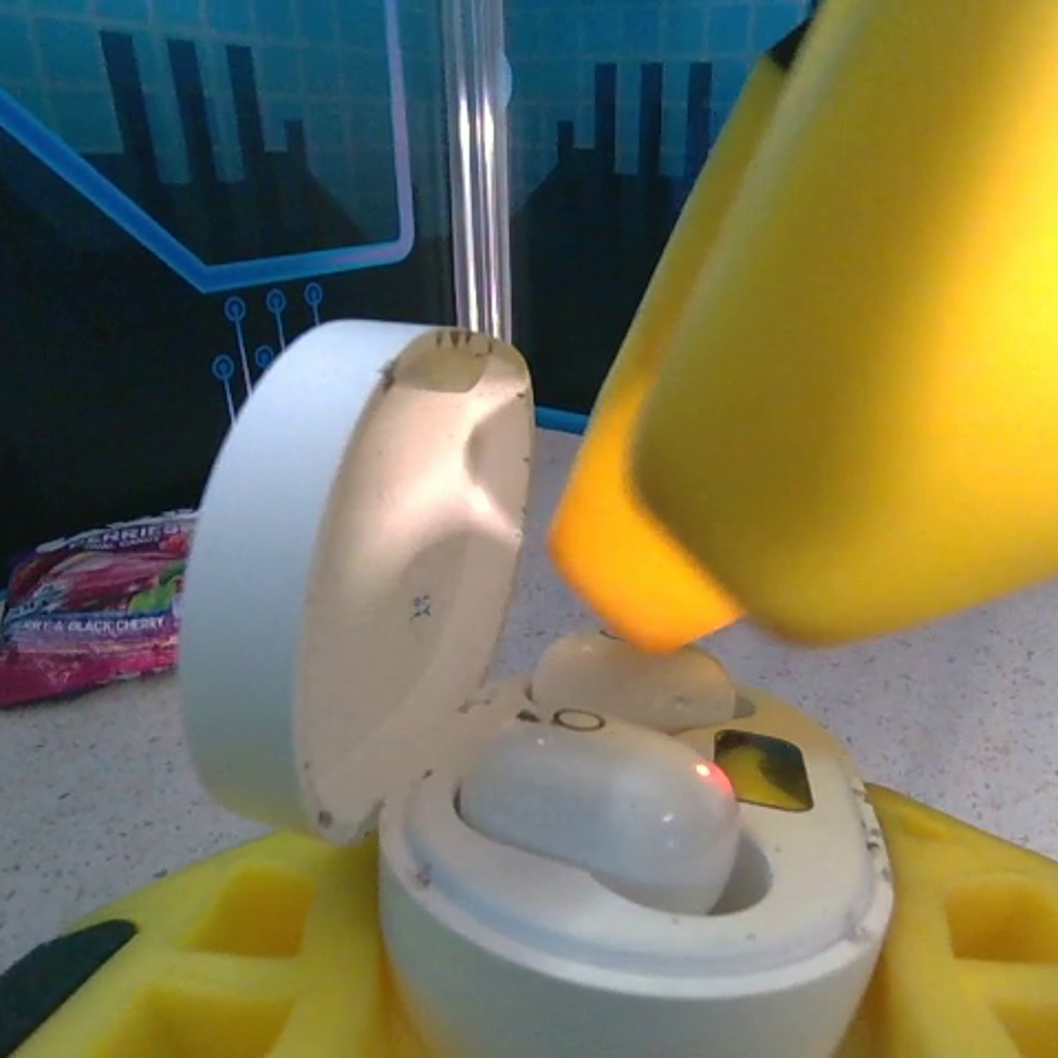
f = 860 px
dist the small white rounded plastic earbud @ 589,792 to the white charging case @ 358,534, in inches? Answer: I'd say 0.9 inches.
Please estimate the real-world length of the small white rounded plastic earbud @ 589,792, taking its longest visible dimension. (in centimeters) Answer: My estimate is 2.0 centimeters.
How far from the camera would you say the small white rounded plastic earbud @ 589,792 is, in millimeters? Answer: 60 millimeters.
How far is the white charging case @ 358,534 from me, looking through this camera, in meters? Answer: Roughly 0.057 meters.
